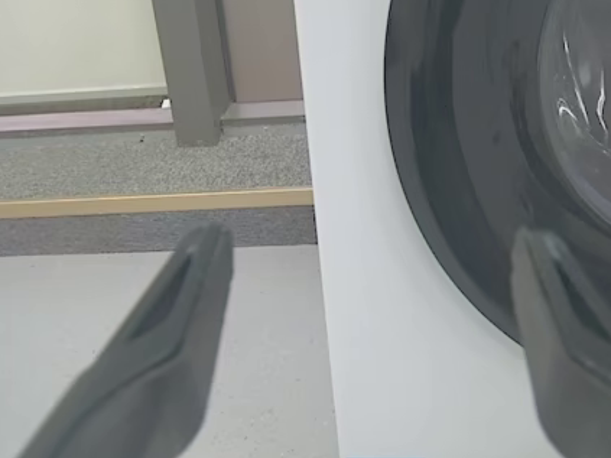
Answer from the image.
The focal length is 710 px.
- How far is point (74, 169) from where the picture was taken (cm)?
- Point (74, 169) sits about 136.0 centimetres away.
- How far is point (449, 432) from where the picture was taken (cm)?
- Point (449, 432) sits about 56.8 centimetres away.
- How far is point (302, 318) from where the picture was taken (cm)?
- Point (302, 318) sits about 101.1 centimetres away.
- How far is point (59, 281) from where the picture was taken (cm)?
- Point (59, 281) sits about 121.0 centimetres away.
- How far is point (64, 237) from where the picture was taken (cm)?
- Point (64, 237) sits about 129.6 centimetres away.
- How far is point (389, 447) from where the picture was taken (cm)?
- Point (389, 447) sits about 58.4 centimetres away.
